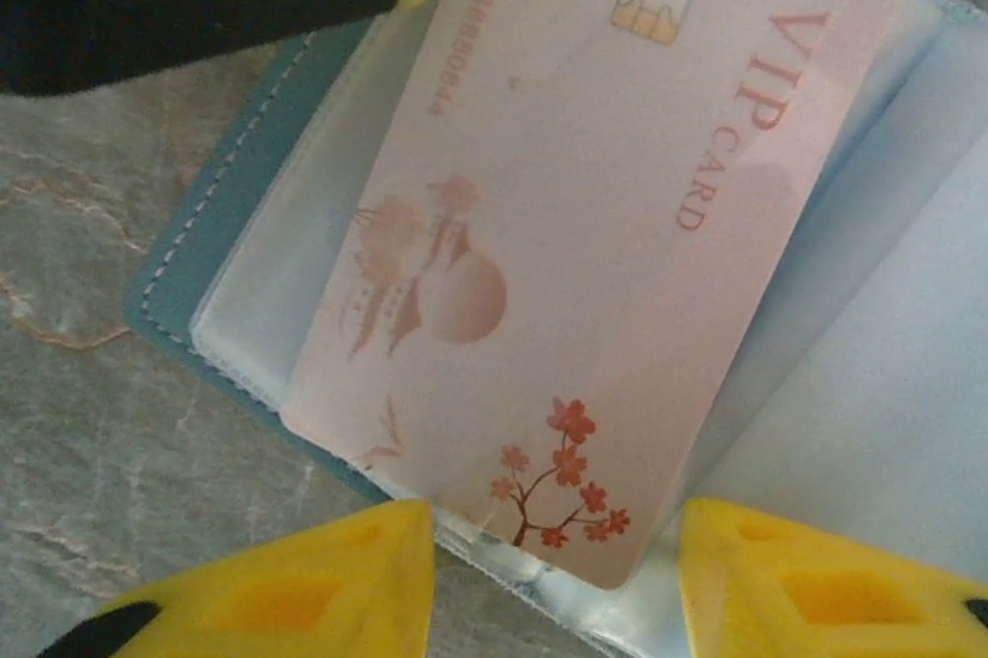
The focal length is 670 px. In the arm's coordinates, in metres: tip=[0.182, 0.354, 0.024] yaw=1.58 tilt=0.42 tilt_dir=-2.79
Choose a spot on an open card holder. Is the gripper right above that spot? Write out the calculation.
Open card holder: pixel (206, 239)
Where the gripper would land: (557, 529)
Offset right in the picture ≈ -0.055 m
Offset up in the picture ≈ 0.040 m
Picture right, in the arm's axes = (cos(yaw), sin(yaw)) = (cos(1.58), sin(1.58)) = (-0.009, 1.000)
Picture up, in the arm's axes = (-sin(yaw), cos(yaw)) = (-1.000, -0.009)
Move = offset right * picture right + offset up * picture up = -0.055 * (-0.009, 1.000) + 0.040 * (-1.000, -0.009) = (-0.040, -0.055) m
New position = tip + move = (0.182, 0.354) + (-0.040, -0.055) = (0.142, 0.299) m
Length of the move = sqrt((-0.040)^2 + (-0.055)^2) = 0.068 m
Lined up (within 0.02 m)? 0.068 >= 0.02, so no
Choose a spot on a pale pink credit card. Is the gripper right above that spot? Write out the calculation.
Pale pink credit card: pixel (583, 230)
Where the gripper would land: (557, 529)
Offset right in the picture ≈ 0.003 m
Offset up in the picture ≈ 0.041 m
Picture right, in the arm's axes = (cos(yaw), sin(yaw)) = (cos(1.58), sin(1.58)) = (-0.009, 1.000)
Picture up, in the arm's axes = (-sin(yaw), cos(yaw)) = (-1.000, -0.009)
Move = offset right * picture right + offset up * picture up = 0.003 * (-0.009, 1.000) + 0.041 * (-1.000, -0.009) = (-0.041, 0.003) m
New position = tip + move = (0.182, 0.354) + (-0.041, 0.003) = (0.141, 0.357) m
Length of the move = sqrt((-0.041)^2 + 0.003^2) = 0.041 m
Lined up (within 0.02 m)? 0.041 >= 0.02, so no
